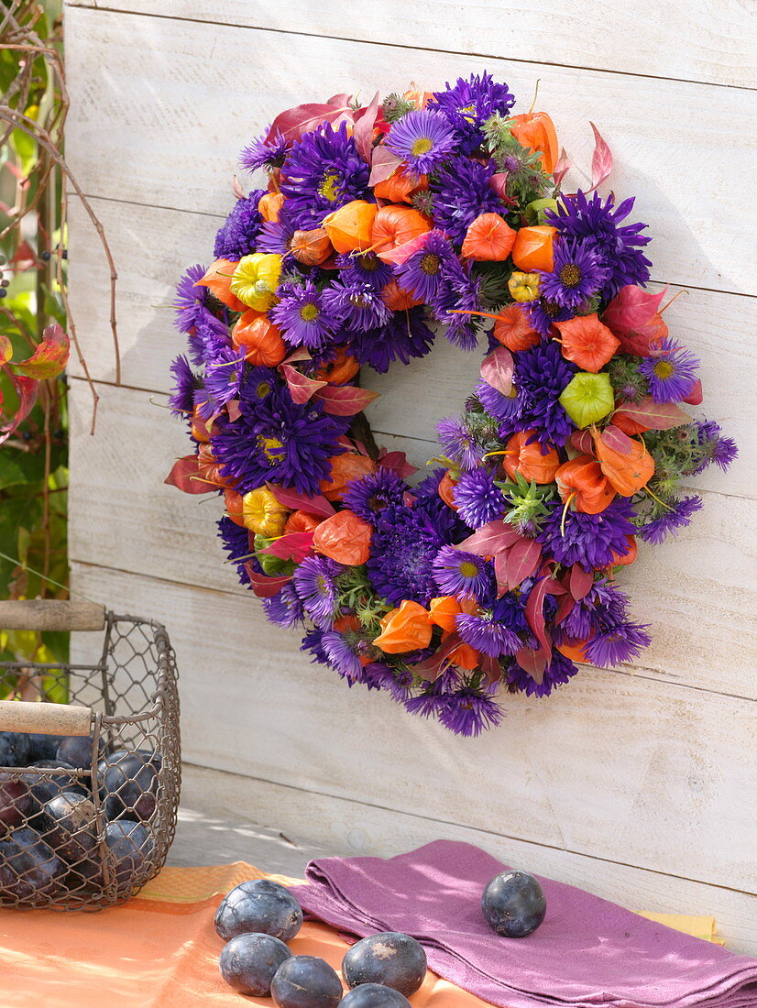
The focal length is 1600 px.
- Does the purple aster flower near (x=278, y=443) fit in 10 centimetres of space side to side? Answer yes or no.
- yes
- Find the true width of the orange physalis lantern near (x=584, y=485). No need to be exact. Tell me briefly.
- Close to 3 centimetres.
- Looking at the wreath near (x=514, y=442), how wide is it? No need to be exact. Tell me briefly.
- Somewhere near 37 centimetres.
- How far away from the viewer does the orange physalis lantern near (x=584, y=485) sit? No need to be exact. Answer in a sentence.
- It's about 90 centimetres away.
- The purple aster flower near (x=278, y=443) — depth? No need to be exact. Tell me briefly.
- Depth: 98 centimetres.
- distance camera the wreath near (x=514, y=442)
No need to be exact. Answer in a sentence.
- Its depth is about 93 centimetres.
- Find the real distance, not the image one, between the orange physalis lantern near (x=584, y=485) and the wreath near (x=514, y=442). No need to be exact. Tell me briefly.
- roughly 5 centimetres
